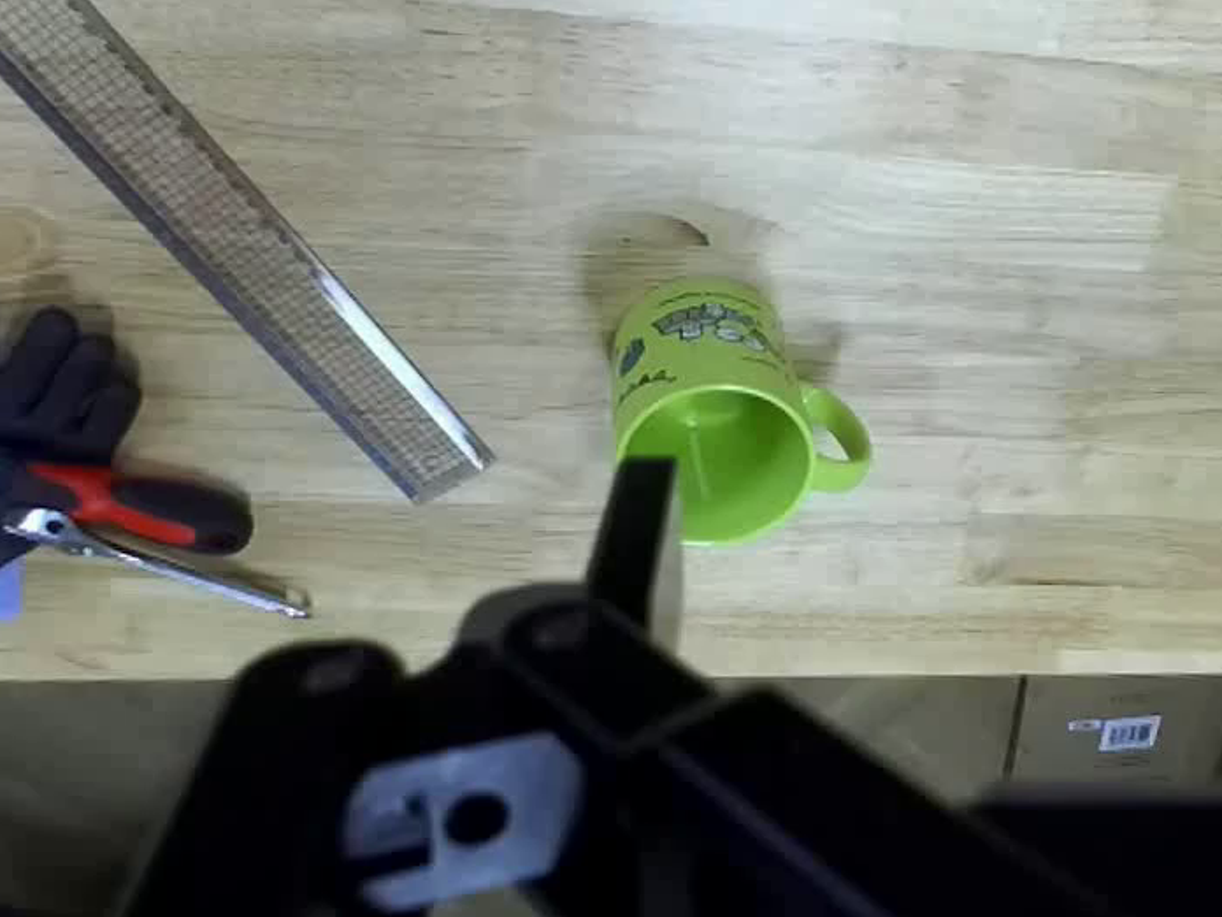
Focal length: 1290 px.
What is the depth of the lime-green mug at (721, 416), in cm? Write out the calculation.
Real span ≈ 11.7 cm
Opposite edges: (635, 305), (793, 509)
Span in the image = √((793 - 635)² + (509 - 305)²) = 258 px
Depth = focal length × real span / span in the image = 1290 × 11.7 / 258 = 58.5 cm
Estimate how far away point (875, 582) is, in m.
0.72
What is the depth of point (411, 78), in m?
0.53
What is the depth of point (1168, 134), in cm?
59.6
